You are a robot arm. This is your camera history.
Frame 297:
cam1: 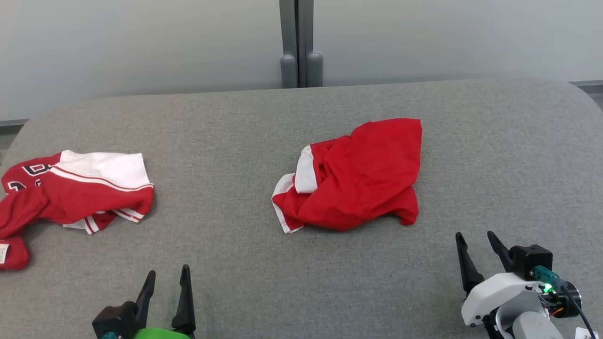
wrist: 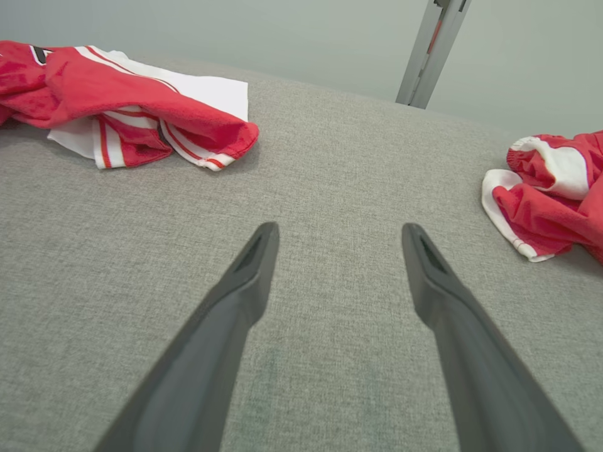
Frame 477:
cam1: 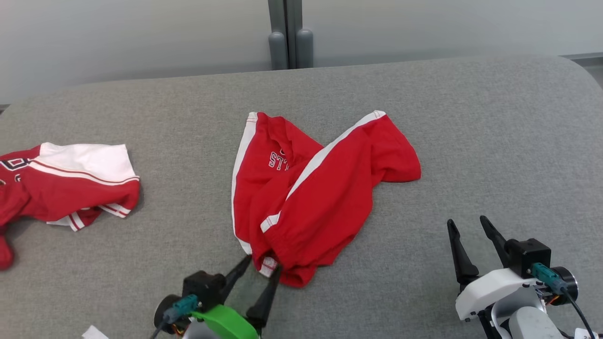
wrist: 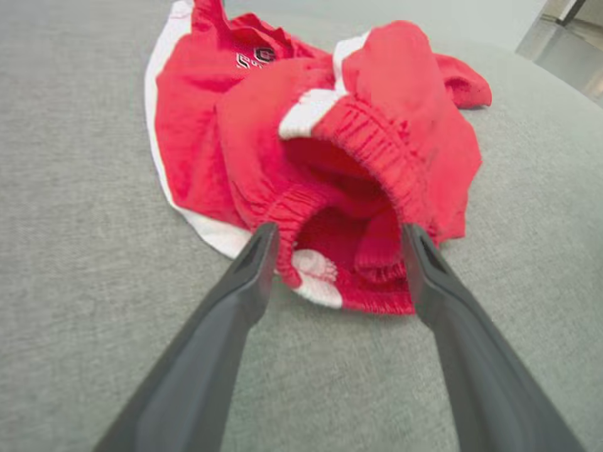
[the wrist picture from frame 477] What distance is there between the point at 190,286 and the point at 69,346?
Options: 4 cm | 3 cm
4 cm
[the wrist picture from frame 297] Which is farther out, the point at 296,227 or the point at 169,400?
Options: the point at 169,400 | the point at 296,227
the point at 296,227
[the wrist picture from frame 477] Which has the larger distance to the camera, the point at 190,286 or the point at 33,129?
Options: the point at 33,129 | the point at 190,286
the point at 33,129
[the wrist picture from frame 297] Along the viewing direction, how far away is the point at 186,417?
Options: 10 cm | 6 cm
6 cm
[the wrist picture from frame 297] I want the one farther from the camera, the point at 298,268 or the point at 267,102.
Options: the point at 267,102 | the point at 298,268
the point at 267,102
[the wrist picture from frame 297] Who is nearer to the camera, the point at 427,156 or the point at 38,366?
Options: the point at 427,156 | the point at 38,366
the point at 38,366
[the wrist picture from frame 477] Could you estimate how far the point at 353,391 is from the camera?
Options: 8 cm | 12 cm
12 cm
